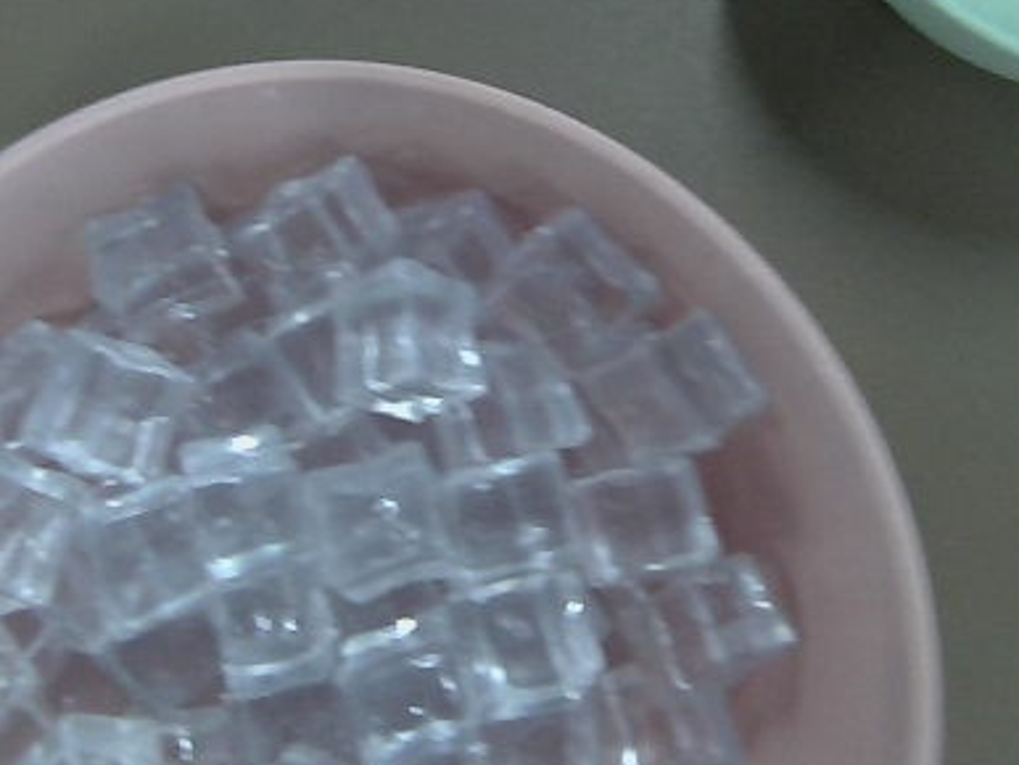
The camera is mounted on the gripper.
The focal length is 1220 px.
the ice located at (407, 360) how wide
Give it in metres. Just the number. 0.027
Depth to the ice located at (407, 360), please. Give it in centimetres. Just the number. 22.4
